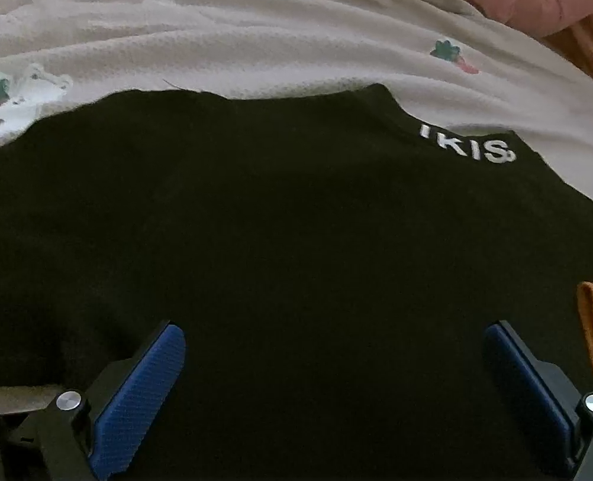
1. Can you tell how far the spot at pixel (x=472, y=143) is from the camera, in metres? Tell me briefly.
Measured from the camera, the spot at pixel (x=472, y=143) is 0.238 metres away.
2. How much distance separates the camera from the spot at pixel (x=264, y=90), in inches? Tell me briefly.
The spot at pixel (x=264, y=90) has a depth from the camera of 8.9 inches.
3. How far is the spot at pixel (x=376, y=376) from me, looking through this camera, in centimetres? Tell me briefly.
In camera coordinates, the spot at pixel (x=376, y=376) has a depth of 13.3 centimetres.
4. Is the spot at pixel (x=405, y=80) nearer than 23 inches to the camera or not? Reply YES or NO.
YES
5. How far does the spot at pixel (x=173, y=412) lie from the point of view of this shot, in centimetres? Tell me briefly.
The spot at pixel (x=173, y=412) has a depth from the camera of 11.4 centimetres.
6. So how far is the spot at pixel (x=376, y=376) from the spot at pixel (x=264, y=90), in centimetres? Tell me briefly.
Going straight from the spot at pixel (x=376, y=376) to the spot at pixel (x=264, y=90) covers 18.7 centimetres.
